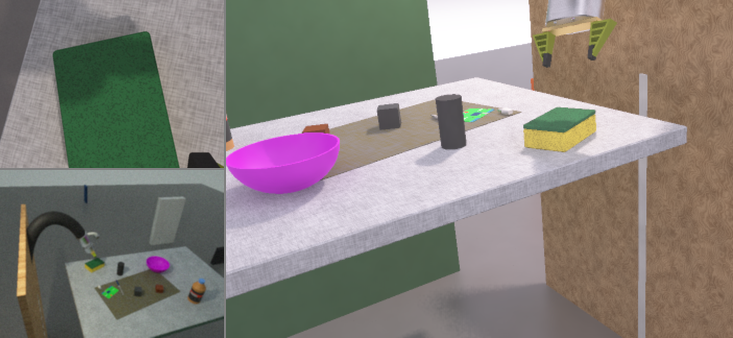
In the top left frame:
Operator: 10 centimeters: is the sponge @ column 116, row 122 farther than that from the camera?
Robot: Yes.
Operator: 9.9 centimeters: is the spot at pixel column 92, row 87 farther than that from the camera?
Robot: Yes.
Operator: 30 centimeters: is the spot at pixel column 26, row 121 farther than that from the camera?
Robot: No.
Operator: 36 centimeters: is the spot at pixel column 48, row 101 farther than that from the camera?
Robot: No.
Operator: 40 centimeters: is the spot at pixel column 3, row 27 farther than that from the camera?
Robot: Yes.
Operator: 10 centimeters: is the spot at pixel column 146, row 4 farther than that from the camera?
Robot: Yes.
